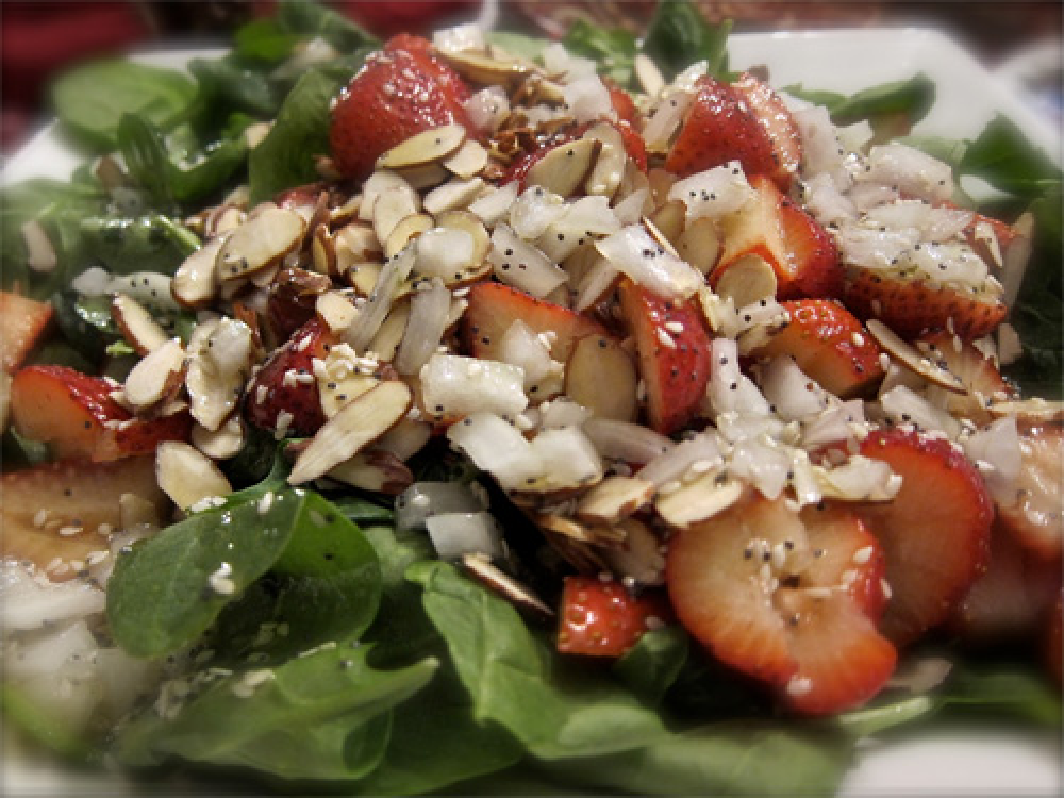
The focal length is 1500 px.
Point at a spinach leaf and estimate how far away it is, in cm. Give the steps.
Position in the image: (281, 718)
Edge pixels: (115, 747), (430, 679)
Size in pixels = sqrt((430 - 115)^2 + (747 - 679)^2) = 322 px
Physical size: about 4.3 cm
Distance = focal length * physical size / size in pixels = 1500 * 4.3 / 322 = 20.0 cm
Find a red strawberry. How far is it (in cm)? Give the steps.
Position in the image: (786, 601)
Edge pixels: (694, 526), (886, 679)
Size in pixels = sqrt((886 - 694)^2 + (679 - 526)^2) = 246 px
Physical size: about 3.3 cm
Distance = focal length * physical size / size in pixels = 1500 * 3.3 / 246 = 20.1 cm
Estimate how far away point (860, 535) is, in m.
0.21
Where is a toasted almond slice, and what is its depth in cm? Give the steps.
Position in the image: (352, 430)
Edge pixels: (288, 479), (407, 386)
Size in pixels = sqrt((407 - 288)^2 + (479 - 386)^2) = 151 px
Physical size: about 2.2 cm
Distance = focal length * physical size / size in pixels = 1500 * 2.2 / 151 = 21.9 cm
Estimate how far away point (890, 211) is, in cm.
25.1
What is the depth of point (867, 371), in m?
0.23
